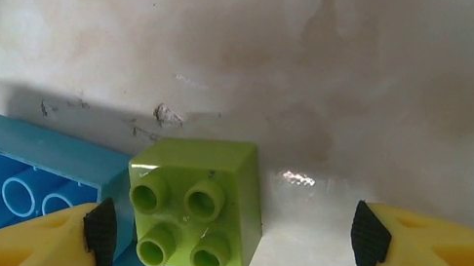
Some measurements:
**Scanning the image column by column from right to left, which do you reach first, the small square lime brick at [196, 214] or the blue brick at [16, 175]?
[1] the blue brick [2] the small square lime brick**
2

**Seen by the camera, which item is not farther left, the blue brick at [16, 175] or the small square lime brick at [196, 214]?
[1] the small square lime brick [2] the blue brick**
1

